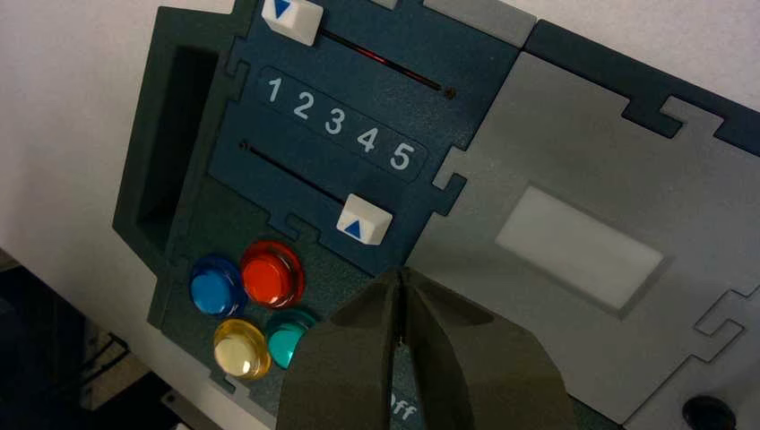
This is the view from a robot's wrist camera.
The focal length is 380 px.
From where the picture was taken, the top slider near (290, 19) is about 0.13 meters away.
The estimated depth of the bottom slider near (364, 220) from the camera is 0.14 meters.
The bottom slider near (364, 220) is roughly 0.02 meters across.
